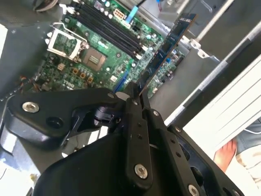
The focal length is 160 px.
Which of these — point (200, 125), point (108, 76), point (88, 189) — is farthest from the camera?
point (200, 125)

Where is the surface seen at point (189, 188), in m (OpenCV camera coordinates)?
(0.023, 0.036, 0.063)

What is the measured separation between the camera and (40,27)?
0.26 meters

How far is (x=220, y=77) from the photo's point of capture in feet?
0.66

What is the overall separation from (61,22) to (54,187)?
0.34 m

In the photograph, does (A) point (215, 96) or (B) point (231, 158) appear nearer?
(A) point (215, 96)

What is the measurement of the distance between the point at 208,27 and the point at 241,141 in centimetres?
86.3

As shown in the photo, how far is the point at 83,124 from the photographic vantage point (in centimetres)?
9.9

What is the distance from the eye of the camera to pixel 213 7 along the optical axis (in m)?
0.31

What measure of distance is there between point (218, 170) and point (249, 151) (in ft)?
3.08

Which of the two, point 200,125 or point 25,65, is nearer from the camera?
point 25,65

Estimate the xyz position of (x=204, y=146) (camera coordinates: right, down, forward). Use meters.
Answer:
(0.231, 0.152, 0.498)

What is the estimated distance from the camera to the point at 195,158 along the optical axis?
0.313 feet

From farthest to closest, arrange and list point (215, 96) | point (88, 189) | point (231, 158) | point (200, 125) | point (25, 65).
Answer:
point (231, 158)
point (200, 125)
point (25, 65)
point (215, 96)
point (88, 189)

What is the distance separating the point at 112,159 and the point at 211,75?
0.18 meters

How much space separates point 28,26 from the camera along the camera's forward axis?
227mm

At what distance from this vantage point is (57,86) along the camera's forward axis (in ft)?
1.25

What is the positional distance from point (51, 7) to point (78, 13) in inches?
1.97

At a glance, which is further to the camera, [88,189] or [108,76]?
[108,76]

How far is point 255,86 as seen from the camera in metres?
0.39

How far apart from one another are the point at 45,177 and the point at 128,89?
4.06 inches

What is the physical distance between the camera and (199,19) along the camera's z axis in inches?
12.56

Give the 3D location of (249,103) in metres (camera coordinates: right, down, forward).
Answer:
(0.313, 0.016, 0.419)
